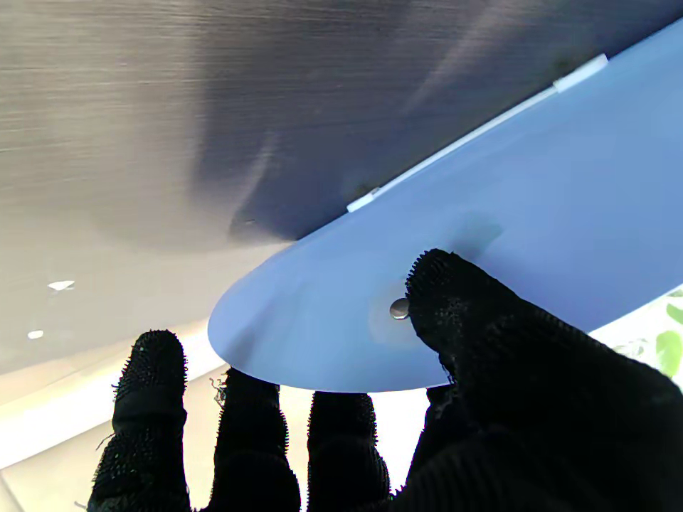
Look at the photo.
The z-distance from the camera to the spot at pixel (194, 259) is 12 inches.
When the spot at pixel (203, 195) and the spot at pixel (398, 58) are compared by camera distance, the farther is the spot at pixel (203, 195).
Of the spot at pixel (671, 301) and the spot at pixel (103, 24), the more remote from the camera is the spot at pixel (671, 301).
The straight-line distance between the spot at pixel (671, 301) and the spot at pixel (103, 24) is 45 inches.
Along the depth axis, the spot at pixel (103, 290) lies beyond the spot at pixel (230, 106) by 6 inches.
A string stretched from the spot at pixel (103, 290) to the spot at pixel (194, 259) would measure 3 inches.
